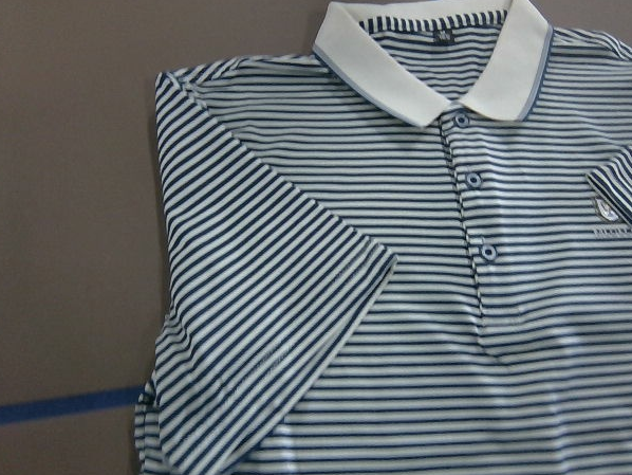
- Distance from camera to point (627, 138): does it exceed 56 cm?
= no
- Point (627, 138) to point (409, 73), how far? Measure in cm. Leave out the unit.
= 16.2
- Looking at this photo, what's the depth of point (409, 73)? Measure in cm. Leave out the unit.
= 33.2
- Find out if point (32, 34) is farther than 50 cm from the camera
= no
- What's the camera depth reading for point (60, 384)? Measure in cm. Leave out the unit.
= 24.4
